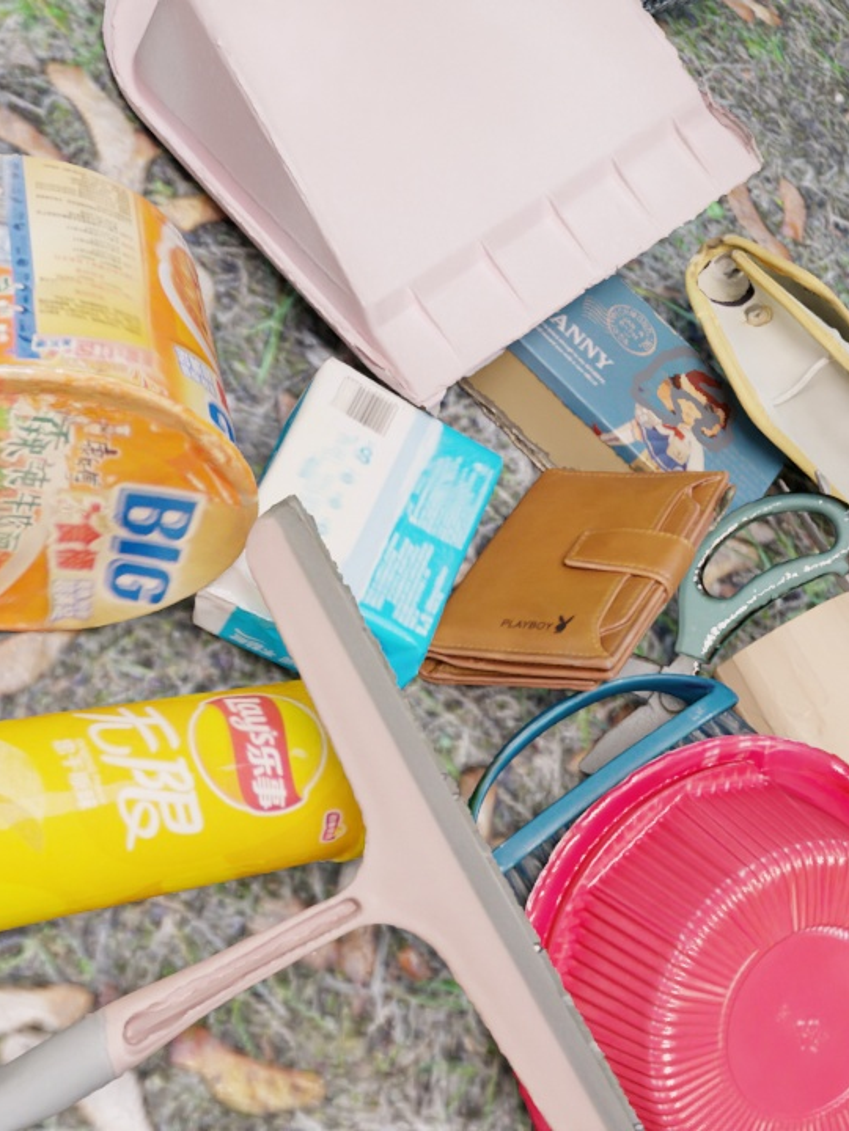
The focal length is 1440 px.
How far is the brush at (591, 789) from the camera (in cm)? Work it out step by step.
Edges: (497, 866), (708, 677)
Actual size across the view ≈ 11.6 cm
Apparent size = √((708 - 497)² + (866 - 677)²) = 283 px
Distance = focal length · actual size / apparent size = 1440 · 11.6 / 283 = 59.0 cm
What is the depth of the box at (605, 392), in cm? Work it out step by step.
Edges: (554, 315), (735, 508)
Actual size across the view ≈ 13.1 cm
Apparent size = √((735 - 554)² + (508 - 315)²) = 265 px
Distance = focal length · actual size / apparent size = 1440 · 13.1 / 265 = 71.2 cm
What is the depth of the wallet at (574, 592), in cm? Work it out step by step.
Edges: (423, 678), (726, 477)
Actual size across the view ≈ 15.8 cm
Apparent size = √((726 - 423)² + (678 - 477)²) = 364 px
Distance = focal length · actual size / apparent size = 1440 · 15.8 / 364 = 62.5 cm
